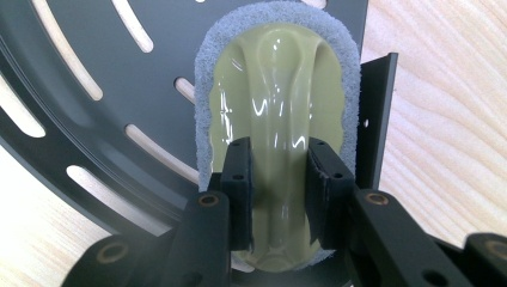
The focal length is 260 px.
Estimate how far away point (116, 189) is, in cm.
15.7
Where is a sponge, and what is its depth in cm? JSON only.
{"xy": [254, 14], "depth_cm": 9.7}
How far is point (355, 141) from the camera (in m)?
0.12
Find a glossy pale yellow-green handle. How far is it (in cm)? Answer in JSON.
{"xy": [276, 99], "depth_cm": 8.5}
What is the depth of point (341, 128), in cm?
10.3
